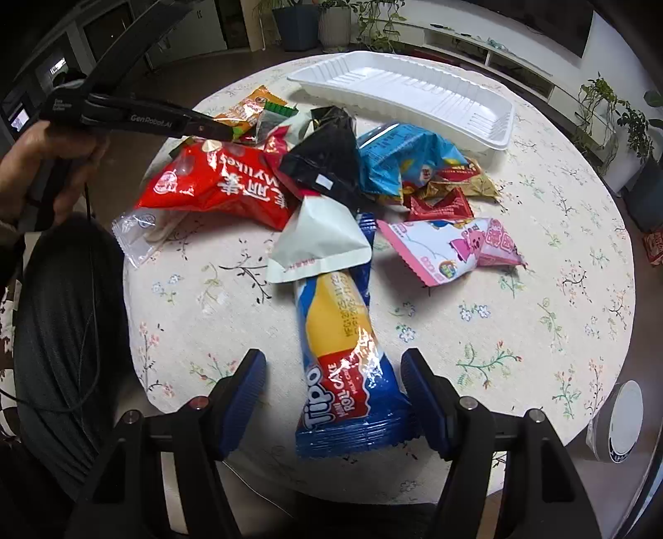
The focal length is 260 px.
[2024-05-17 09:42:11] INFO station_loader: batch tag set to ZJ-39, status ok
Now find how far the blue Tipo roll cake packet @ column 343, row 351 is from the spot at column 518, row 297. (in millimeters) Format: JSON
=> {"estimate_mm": 139}
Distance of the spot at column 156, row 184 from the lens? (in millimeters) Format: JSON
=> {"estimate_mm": 131}
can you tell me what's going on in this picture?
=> a pile of colorful snack packets and an empty white tray sit on a round table, with black gripper jaws reaching in and a person's hand holding another black device at the left.
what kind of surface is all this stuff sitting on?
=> it's on a round table with a pale, floral-patterned cover.
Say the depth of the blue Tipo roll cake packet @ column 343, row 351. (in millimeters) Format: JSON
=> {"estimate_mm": 102}
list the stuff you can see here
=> there are red, blue, pink, black, white and gold snack packets, a white plastic tray, black grippers, a person's hand and leg, and some potted plants.
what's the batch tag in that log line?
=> it's ZJ-39
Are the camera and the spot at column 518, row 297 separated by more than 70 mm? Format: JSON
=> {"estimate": true}
